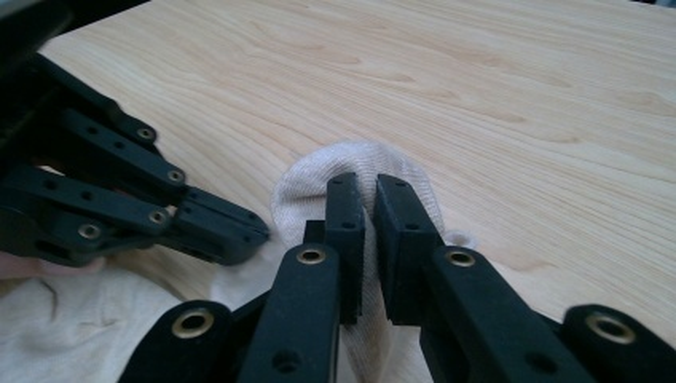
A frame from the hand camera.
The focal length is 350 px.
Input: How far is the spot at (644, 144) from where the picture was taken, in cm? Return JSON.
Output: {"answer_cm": 20.3}
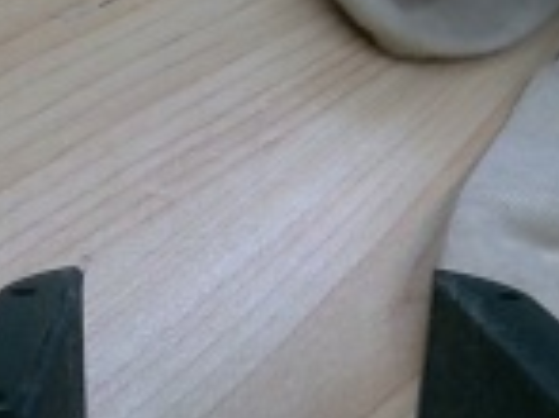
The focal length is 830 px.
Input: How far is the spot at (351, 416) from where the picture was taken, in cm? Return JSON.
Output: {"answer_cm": 14.9}
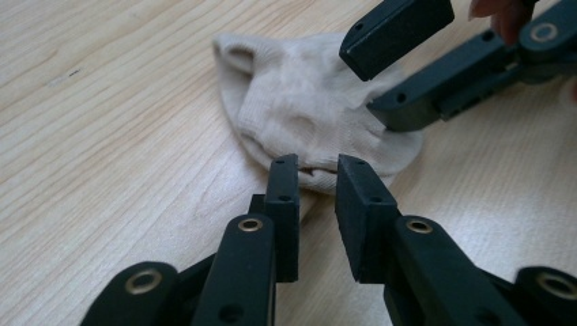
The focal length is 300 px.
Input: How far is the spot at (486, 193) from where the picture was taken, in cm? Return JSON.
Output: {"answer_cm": 12.8}
